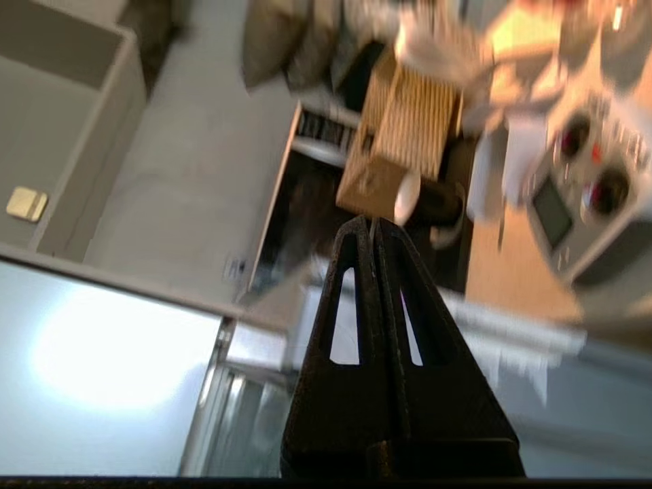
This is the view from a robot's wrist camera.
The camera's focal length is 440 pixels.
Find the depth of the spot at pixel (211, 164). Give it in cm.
162.0
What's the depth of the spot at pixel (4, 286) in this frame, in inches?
27.2
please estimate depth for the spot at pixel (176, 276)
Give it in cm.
146.5
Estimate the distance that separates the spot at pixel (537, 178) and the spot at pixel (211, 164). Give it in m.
1.309
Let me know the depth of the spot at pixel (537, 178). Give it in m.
0.520
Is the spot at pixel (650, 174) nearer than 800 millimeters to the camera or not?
yes
